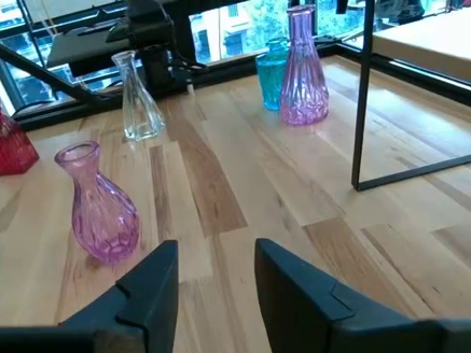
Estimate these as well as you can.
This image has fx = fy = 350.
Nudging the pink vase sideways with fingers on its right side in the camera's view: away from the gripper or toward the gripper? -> Away from the gripper.
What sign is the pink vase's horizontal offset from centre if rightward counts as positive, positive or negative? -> Negative.
